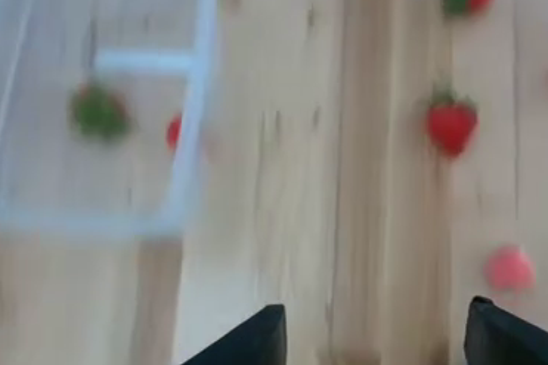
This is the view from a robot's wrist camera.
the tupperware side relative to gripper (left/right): left
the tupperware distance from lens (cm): 32.0
